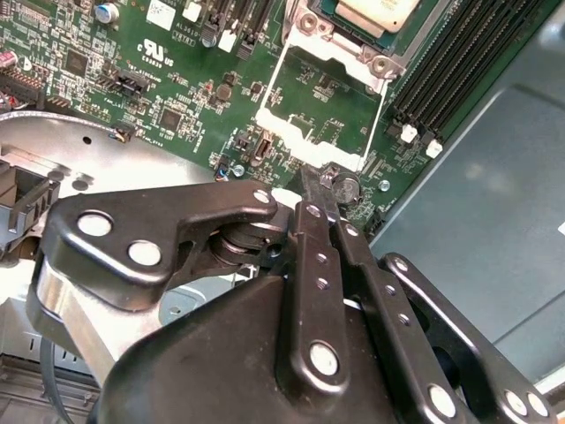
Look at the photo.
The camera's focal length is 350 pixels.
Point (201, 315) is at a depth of 6.6 cm.
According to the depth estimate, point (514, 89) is 19.1 cm from the camera.
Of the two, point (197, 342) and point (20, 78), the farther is point (20, 78).
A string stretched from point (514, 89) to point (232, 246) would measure 18.3 cm.
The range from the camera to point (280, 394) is 5.9 cm.
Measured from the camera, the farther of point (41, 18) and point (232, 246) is point (41, 18).
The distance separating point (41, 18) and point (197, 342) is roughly 20.9 cm.
